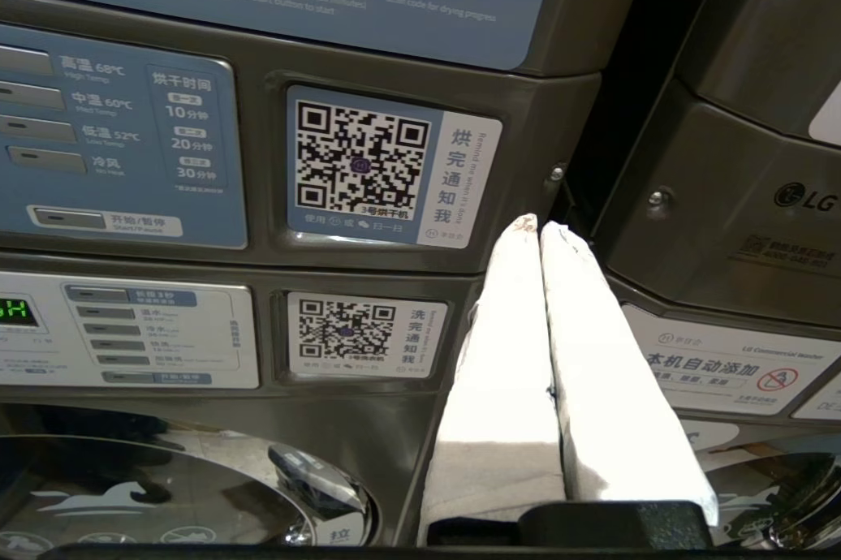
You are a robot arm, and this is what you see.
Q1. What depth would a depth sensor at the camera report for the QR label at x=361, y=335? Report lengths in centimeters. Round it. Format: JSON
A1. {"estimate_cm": 36}

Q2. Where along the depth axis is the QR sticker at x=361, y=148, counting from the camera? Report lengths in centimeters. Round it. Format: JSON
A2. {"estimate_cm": 26}

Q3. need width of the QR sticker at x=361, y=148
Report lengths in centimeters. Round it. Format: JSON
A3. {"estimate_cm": 6}

